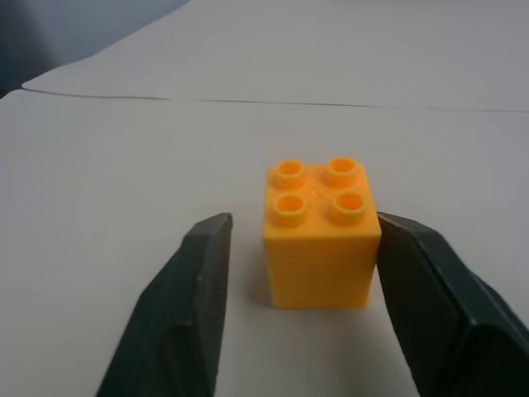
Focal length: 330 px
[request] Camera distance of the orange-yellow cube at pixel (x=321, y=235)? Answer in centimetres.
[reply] About 8.3 centimetres.
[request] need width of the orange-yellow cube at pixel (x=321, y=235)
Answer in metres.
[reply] About 0.030 metres.
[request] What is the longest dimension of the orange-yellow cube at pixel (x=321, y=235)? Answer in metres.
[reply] About 0.045 metres.
